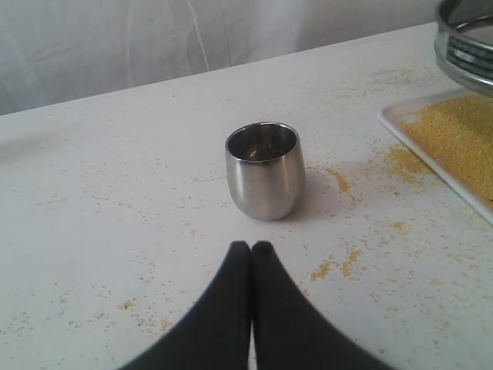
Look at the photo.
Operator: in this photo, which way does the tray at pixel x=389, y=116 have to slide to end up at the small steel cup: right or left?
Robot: Left
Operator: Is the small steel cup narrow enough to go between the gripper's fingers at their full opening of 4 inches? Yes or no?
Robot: Yes
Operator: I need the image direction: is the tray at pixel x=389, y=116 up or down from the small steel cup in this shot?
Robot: Up
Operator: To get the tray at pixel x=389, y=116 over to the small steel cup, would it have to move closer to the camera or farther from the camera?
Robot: Closer
